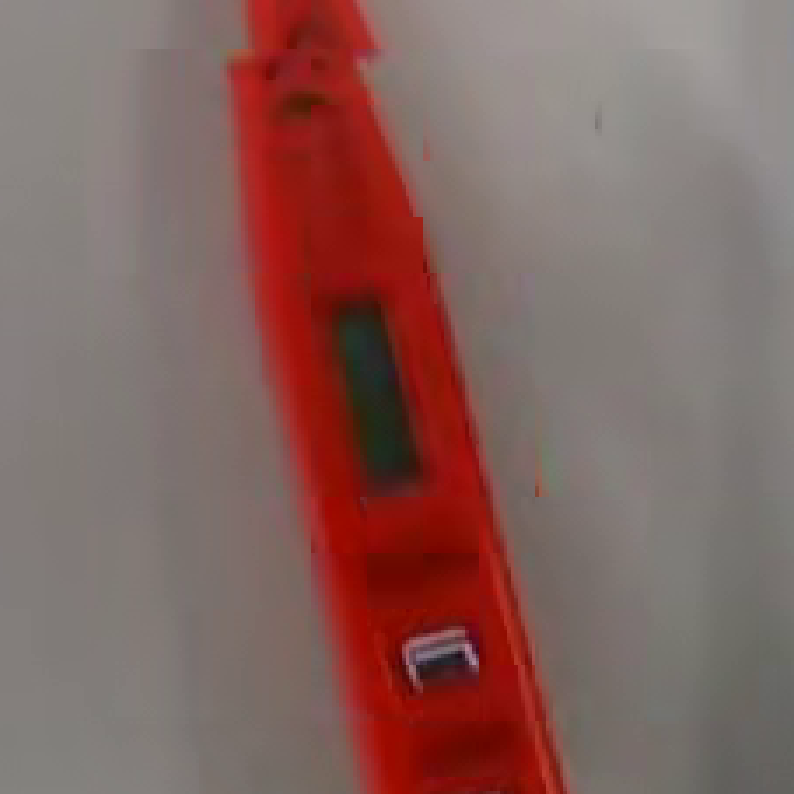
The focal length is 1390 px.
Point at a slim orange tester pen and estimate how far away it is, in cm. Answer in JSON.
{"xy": [355, 341], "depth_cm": 13.0}
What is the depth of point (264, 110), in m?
0.136
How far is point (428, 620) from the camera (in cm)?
12.6
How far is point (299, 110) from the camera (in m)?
0.136
